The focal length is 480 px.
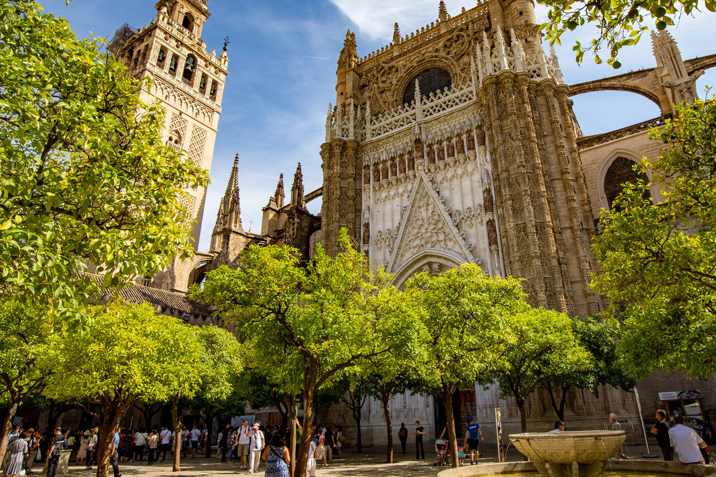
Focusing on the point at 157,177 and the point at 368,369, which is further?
the point at 368,369

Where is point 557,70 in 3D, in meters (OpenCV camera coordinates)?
(10.63, -8.93, 24.13)

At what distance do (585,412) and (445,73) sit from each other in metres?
20.5

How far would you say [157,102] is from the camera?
25.4 ft

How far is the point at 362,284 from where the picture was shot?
10044 mm

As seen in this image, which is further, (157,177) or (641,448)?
(641,448)

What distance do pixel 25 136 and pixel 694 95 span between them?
27.4 meters

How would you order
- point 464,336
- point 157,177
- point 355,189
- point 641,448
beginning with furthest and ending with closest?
point 355,189 > point 641,448 > point 464,336 > point 157,177

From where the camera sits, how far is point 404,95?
98.9 feet

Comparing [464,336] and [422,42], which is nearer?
[464,336]

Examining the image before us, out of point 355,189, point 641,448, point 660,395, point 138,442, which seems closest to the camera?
point 641,448

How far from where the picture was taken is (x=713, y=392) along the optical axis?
64.2 ft

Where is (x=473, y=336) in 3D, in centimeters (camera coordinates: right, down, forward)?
(318, 265, 1289)

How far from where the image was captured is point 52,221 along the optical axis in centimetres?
566

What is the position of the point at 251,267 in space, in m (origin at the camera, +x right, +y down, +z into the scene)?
(-1.94, 0.52, 9.05)

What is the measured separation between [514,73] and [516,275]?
34.3ft

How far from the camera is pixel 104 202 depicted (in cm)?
639

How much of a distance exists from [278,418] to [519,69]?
2490cm

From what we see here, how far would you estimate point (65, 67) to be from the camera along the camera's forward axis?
6331mm

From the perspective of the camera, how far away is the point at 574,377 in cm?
1557

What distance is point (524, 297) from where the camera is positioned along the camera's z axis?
15.5 m

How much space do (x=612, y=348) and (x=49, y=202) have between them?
662 inches

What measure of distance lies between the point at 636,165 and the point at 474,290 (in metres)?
6.24
